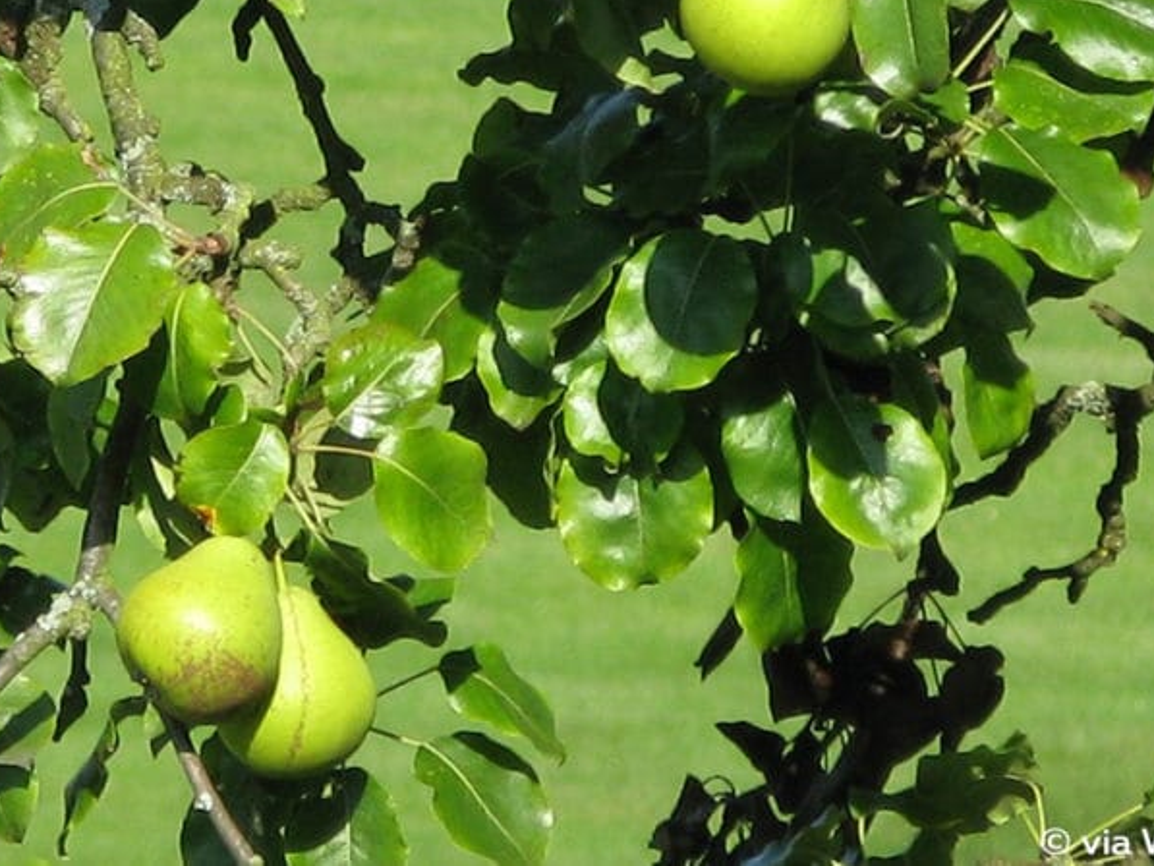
Let me know the depth of the spot at x=735, y=404.
[a] 4.6 ft
[b] 9.5 ft
-> a
The spot at x=942, y=149 is how far from the green pear located at x=306, y=698?
[a] 1.5 ft
[b] 2.4 ft
[c] 1.0 ft
-> c
I need the actual distance from the spot at x=1058, y=66 to the spot at x=625, y=404, not the on-screen one.
[a] 1.4 ft
[b] 0.9 ft
[c] 0.6 ft
[d] 2.0 ft
-> c
Please report the distance between the lens and the green pear located at x=306, y=698.
[a] 2.3 ft
[b] 0.6 ft
[c] 4.5 ft
[d] 1.2 ft
-> c
What's the range from the camera to the spot at x=942, y=149?
[a] 4.6 ft
[b] 8.3 ft
[c] 26.3 ft
[d] 14.7 ft
-> a
